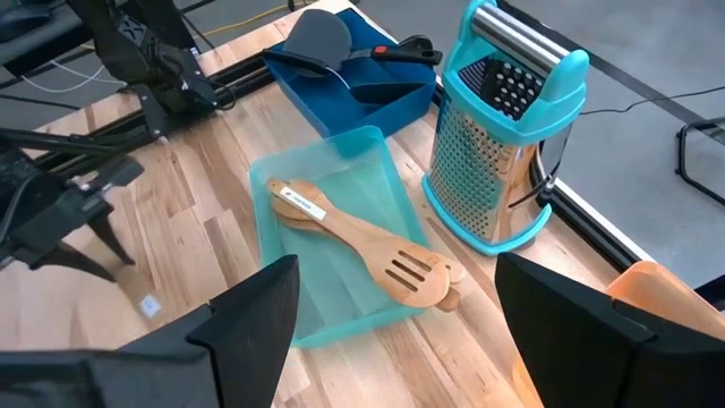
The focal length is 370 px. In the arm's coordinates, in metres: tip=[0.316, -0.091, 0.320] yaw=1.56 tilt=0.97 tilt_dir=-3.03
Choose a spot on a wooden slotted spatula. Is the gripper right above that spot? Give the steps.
Wooden slotted spatula: at (395, 270)
Where the gripper would land: (437, 399)
Offset right in the picture ≈ -0.029 m
Offset up in the picture ≈ 0.111 m
Picture right, in the arm's axes = (cos(yaw), sin(yaw)) = (cos(1.56), sin(1.56)) = (0.011, 1.000)
Picture up, in the arm's axes = (-sin(yaw), cos(yaw)) = (-1.000, 0.011)
Move = offset right × picture right + offset up × picture up = -0.029 × (0.011, 1.000) + 0.111 × (-1.000, 0.011) = (-0.111, -0.028) m
Target = tip + move = (0.316, -0.091) + (-0.111, -0.028) = (0.205, -0.119) m
Distance to move = √((-0.111)² + (-0.028)²) = 0.114 m
Lined up (within 0.02 m)? 0.114 ≥ 0.02, so no
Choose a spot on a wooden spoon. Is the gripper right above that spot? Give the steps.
Wooden spoon: at (306, 206)
Where the gripper would land: (437, 399)
Offset right in the picture ≈ -0.146 m
Offset up in the picture ≈ 0.221 m
Picture right, in the arm's axes = (cos(yaw), sin(yaw)) = (cos(1.56), sin(1.56)) = (0.011, 1.000)
Picture up, in the arm's axes = (-sin(yaw), cos(yaw)) = (-1.000, 0.011)
Move = offset right × picture right + offset up × picture up = -0.146 × (0.011, 1.000) + 0.221 × (-1.000, 0.011) = (-0.223, -0.144) m
Target = tip + move = (0.316, -0.091) + (-0.223, -0.144) = (0.093, -0.235) m
Distance to move = √((-0.223)² + (-0.144)²) = 0.265 m
Lined up (within 0.02 m)? 0.265 ≥ 0.02, so no
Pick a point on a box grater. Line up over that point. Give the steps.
Box grater: at (497, 147)
Where the gripper would land: (437, 399)
Offset right in the picture ≈ 0.075 m
Offset up in the picture ≈ 0.178 m
Picture right, in the arm's axes = (cos(yaw), sin(yaw)) = (cos(1.56), sin(1.56)) = (0.011, 1.000)
Picture up, in the arm's axes = (-sin(yaw), cos(yaw)) = (-1.000, 0.011)
Move = offset right × picture right + offset up × picture up = 0.075 × (0.011, 1.000) + 0.178 × (-1.000, 0.011) = (-0.177, 0.077) m
Target = tip + move = (0.316, -0.091) + (-0.177, 0.077) = (0.139, -0.014) m
Distance to move = √((-0.177)² + 0.077²) = 0.193 m
Lined up to begin with (within 0.02 m)? 0.193 ≥ 0.02, so no
